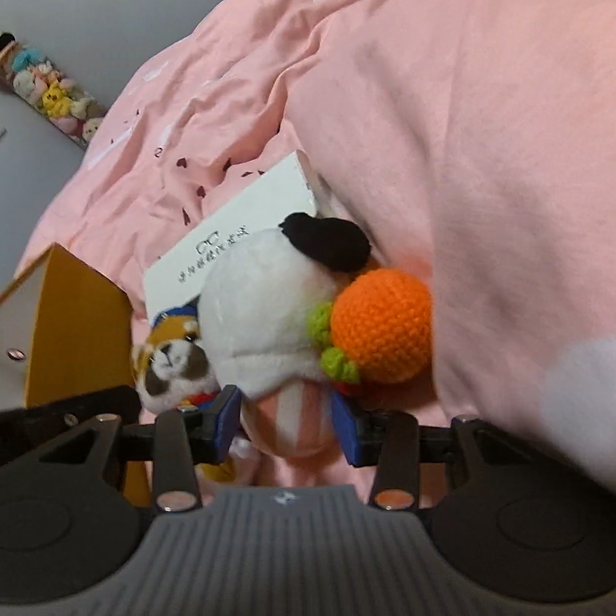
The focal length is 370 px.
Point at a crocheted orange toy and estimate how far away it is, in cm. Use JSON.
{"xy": [373, 333], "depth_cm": 12.5}
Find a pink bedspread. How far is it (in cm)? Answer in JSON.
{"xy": [503, 123], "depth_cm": 7.0}
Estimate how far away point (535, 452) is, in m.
0.067
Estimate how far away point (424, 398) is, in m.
0.145
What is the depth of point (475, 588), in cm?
3.5
